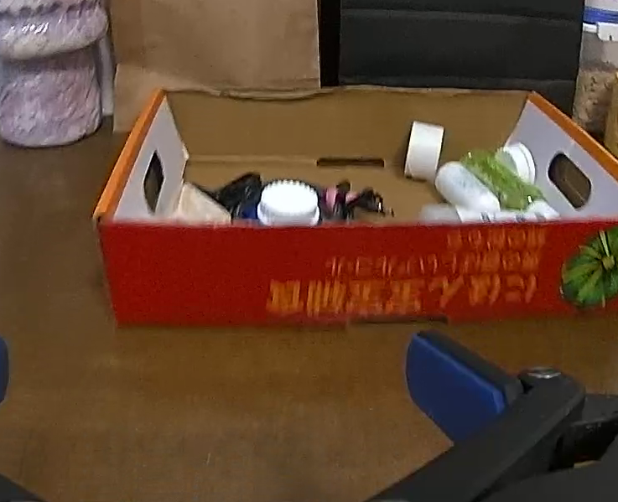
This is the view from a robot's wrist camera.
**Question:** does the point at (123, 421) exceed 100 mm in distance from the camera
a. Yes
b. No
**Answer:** a.

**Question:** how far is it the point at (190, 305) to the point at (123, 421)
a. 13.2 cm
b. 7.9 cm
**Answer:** b.

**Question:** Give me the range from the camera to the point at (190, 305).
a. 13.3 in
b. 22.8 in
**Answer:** a.

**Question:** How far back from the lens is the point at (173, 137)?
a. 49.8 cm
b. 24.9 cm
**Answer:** a.

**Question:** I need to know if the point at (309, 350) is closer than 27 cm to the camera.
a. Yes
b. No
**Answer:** b.

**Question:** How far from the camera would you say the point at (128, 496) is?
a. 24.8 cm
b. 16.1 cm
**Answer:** a.

